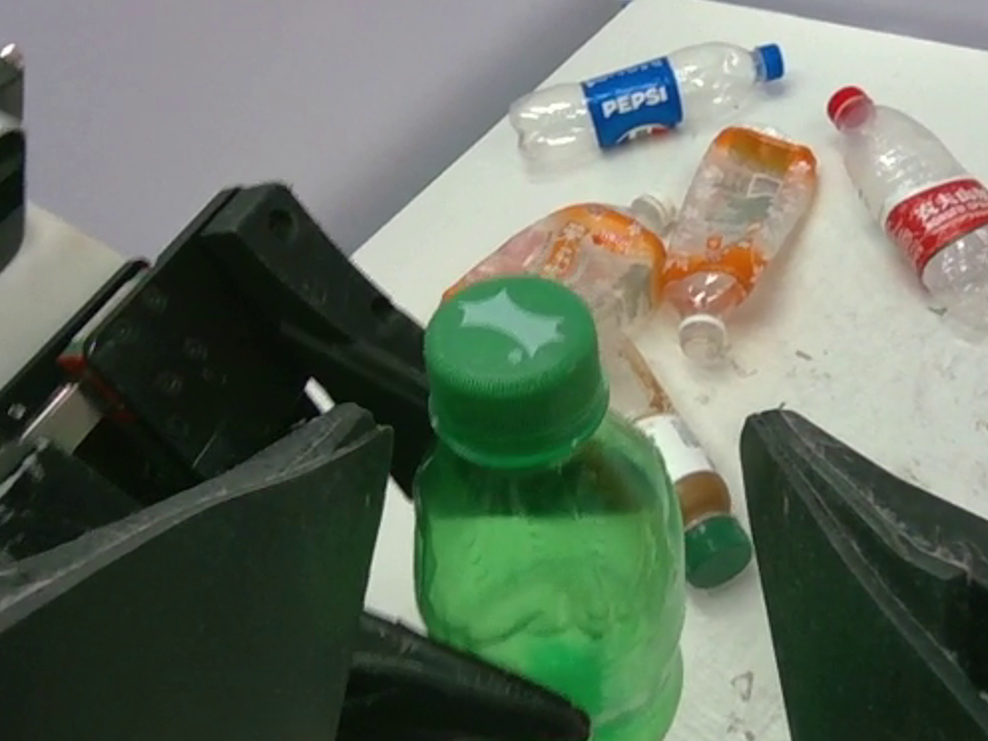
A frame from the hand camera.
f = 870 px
> Which direction, left or right in the image, do you nudge the white cap near (700, 327) to move it farther from the bottle near (546, 508)?
right
> Sorting objects by depth in ascending order, with depth measured from the camera, which comes first, the white cap near (700, 327) or the bottle near (546, 508)?
the bottle
> Judging sizes from this photo as if everything were the same distance away, would you overestimate or underestimate the size of the white cap near (700, 327) relative to the bottle near (546, 508)?
underestimate
> Which direction, left or right in the image, do you nudge the bottle near (546, 508) to move it farther from the blue cap near (769, 58)?
left
> If the camera pans right, will the blue cap near (769, 58) drift toward the middle of the frame?
yes
